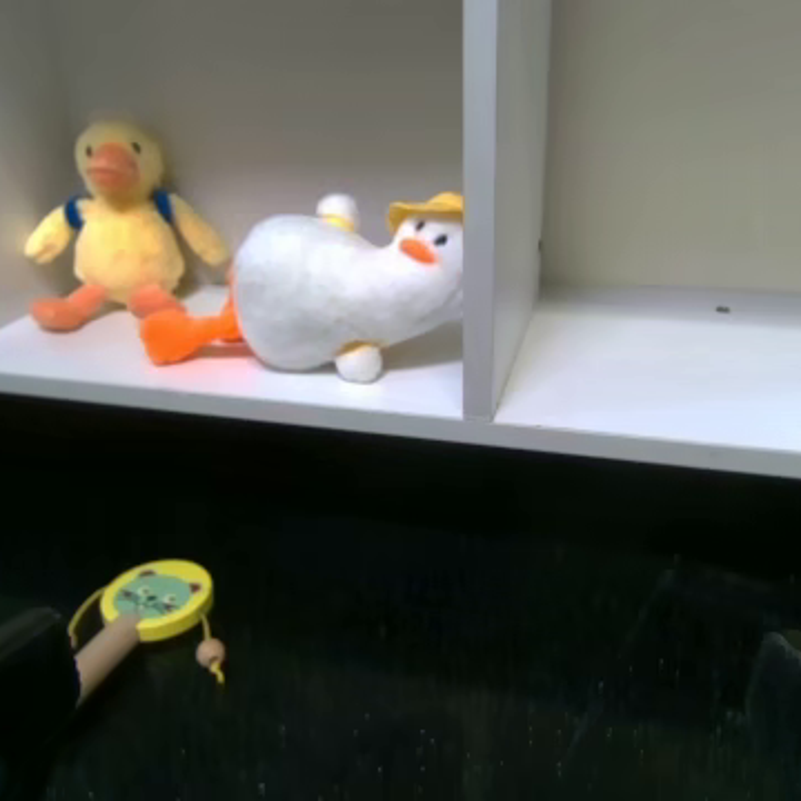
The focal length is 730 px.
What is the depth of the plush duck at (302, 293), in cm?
35.3
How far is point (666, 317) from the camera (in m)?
0.427
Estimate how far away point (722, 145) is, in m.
0.429
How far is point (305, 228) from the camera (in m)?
0.352
